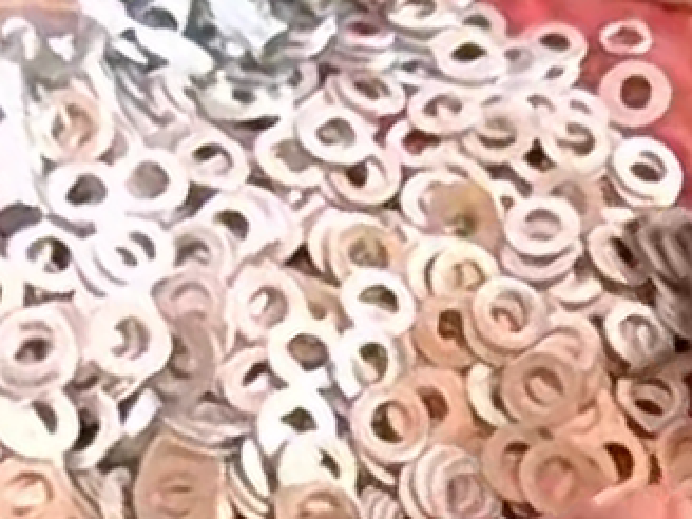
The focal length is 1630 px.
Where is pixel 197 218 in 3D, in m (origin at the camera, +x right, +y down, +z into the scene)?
(-0.030, -0.008, 0.326)

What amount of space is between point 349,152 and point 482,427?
6.8 cm

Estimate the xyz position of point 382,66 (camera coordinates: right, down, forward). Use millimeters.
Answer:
(8, -43, 368)

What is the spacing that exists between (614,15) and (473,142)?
5.4cm

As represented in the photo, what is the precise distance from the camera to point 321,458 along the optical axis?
12.15 inches

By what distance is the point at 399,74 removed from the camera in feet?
1.203

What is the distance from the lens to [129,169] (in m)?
0.328

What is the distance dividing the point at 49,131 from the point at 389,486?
0.326ft

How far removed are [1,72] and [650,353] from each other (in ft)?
0.469

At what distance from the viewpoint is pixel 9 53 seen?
1.095 feet

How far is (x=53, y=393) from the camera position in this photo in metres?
0.304

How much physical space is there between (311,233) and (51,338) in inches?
2.31

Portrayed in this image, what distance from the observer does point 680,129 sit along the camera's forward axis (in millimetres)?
360

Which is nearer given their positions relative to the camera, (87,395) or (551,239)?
(87,395)

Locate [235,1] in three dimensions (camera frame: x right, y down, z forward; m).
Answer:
(-0.024, -0.057, 0.363)

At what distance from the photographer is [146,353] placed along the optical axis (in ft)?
1.023

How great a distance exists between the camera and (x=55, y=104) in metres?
0.337

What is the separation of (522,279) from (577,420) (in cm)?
3.1

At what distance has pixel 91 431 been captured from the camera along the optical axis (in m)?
0.304
